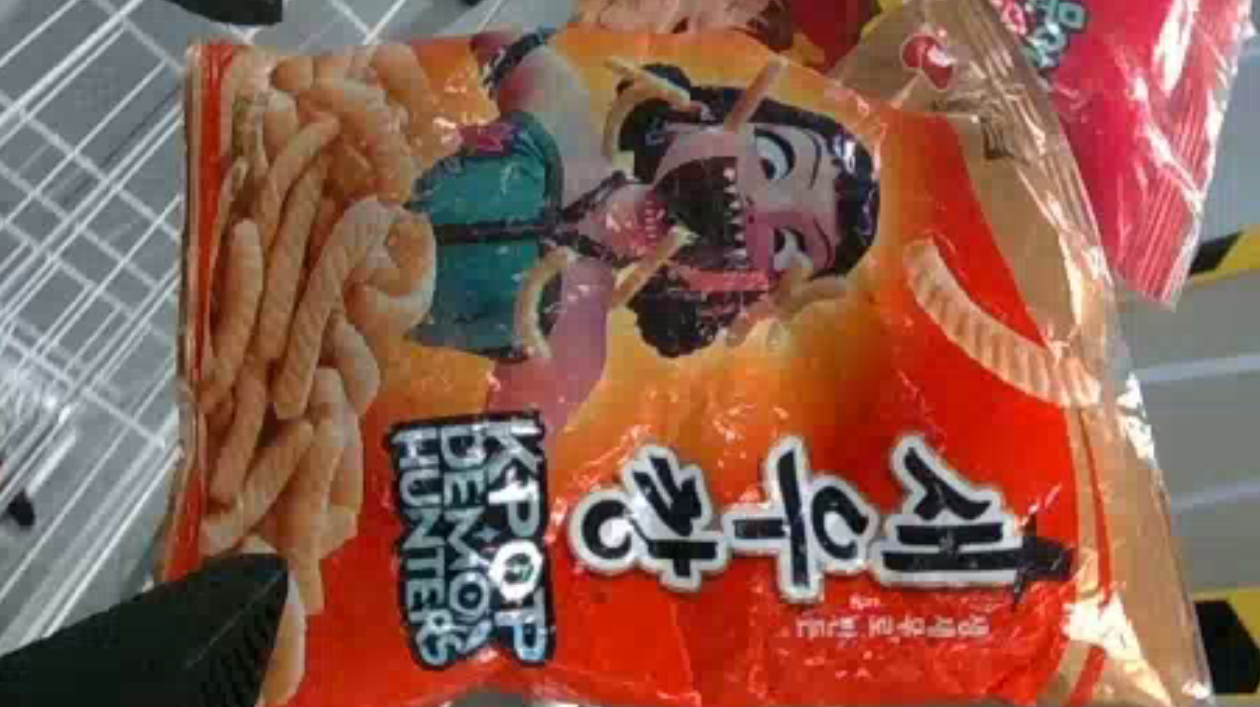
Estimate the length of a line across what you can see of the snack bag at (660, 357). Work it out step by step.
Actual size ≈ 20.4 cm
Endpoints: (182, 381), (1116, 335)
Size in pixels = √((1116 - 182)² + (381 - 335)²) = 935 px
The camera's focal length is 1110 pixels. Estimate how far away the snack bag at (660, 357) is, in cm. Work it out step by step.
Depth = focal length × actual size / size in pixels = 1110 × 20.4 / 935 = 24.2 cm
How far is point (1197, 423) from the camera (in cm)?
154.1
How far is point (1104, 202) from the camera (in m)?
0.262
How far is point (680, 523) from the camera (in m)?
0.226
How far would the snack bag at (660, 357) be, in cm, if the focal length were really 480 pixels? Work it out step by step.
Depth = focal length × actual size / size in pixels = 480 × 20.4 / 935 = 10.5 cm
